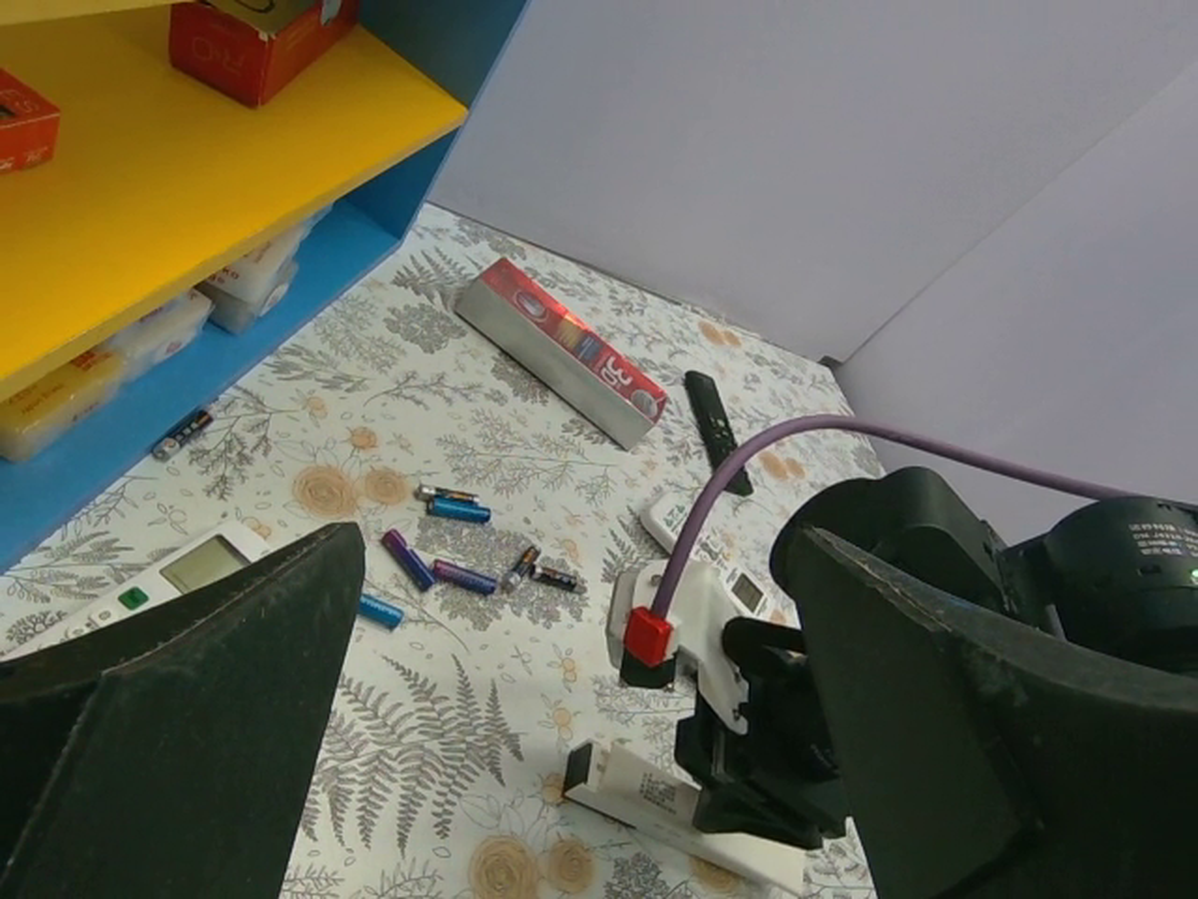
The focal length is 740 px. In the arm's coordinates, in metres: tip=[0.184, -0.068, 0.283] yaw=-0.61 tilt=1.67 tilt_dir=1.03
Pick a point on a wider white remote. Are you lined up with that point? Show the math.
Wider white remote: at (188, 562)
Going straight down, the gripper lands at: (215, 886)
Error right in the picture ≈ -0.066 m
Error up in the picture ≈ 0.126 m
Picture right, in the arm's axes = (cos(yaw), sin(yaw)) = (cos(-0.61), sin(-0.61)) = (0.820, -0.573)
Picture up, in the arm's axes = (-sin(yaw), cos(yaw)) = (0.573, 0.820)
Move = error right · picture right + error up · picture up = -0.066 · (0.820, -0.573) + 0.126 · (0.573, 0.820) = (0.018, 0.141) m
New position = tip + move = (0.184, -0.068) + (0.018, 0.141) = (0.202, 0.073) m
Distance to move = √(0.018² + 0.141²) = 0.142 m
Lined up (within 0.02 m)? 0.142 ≥ 0.02, so no
